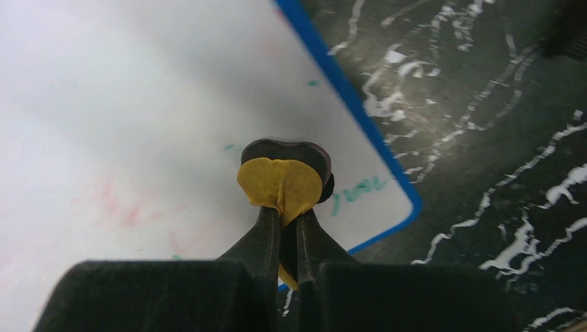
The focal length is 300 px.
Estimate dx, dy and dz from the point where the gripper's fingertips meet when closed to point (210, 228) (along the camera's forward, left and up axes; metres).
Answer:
(0.014, 0.038, -0.015)

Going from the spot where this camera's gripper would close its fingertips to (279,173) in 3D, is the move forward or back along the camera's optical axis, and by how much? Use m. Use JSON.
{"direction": "back", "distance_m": 0.035}

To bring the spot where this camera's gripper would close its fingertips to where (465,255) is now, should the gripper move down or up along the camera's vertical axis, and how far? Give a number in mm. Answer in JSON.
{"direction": "down", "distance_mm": 40}

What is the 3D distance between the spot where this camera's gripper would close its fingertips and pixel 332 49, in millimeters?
98

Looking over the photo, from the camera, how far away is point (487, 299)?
32mm

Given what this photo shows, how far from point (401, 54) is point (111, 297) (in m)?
0.181

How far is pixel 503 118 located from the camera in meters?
0.172

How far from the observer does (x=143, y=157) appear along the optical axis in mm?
128

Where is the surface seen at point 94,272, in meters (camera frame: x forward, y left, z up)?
(0.034, 0.023, -0.012)

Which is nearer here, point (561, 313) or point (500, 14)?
point (500, 14)

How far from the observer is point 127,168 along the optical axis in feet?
0.422

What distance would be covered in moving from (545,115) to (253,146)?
6.57 inches

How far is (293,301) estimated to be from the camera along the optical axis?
0.748 feet

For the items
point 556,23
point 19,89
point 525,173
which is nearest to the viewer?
point 19,89

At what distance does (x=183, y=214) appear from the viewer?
0.498 ft

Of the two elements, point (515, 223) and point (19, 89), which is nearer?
point (19, 89)

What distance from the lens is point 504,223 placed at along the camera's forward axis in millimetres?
188

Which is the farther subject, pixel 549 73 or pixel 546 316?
pixel 546 316

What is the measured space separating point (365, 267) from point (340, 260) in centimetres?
4.6

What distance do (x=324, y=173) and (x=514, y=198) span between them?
14.0cm

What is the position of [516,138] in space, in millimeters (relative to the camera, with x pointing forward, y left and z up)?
(174, -130, 18)

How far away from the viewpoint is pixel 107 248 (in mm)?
153

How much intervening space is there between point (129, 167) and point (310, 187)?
79mm

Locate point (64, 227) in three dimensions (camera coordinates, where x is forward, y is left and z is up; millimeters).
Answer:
(139, 107, -27)

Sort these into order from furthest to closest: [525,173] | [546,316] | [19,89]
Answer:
[546,316], [525,173], [19,89]

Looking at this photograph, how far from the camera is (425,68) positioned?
17.2cm
